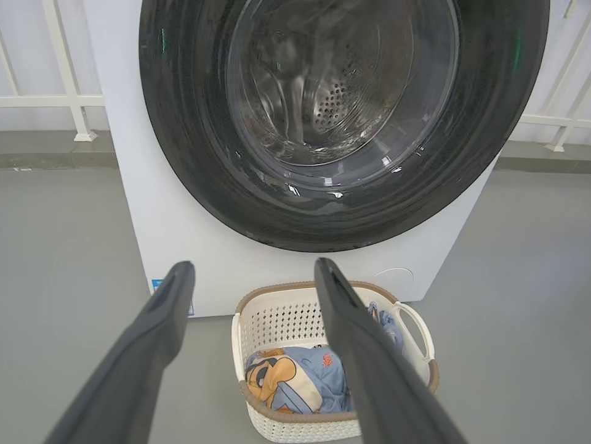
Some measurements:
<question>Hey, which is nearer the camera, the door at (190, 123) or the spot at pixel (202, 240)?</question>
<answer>The door at (190, 123).</answer>
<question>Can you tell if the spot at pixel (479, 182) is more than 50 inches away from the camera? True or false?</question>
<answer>False.</answer>
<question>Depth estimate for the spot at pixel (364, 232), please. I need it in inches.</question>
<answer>19.0 inches.</answer>
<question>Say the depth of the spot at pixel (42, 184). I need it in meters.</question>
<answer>0.952 meters.</answer>
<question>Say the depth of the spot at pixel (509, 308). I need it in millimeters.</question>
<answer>734 millimeters.</answer>
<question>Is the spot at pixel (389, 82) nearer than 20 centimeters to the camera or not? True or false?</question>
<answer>False.</answer>
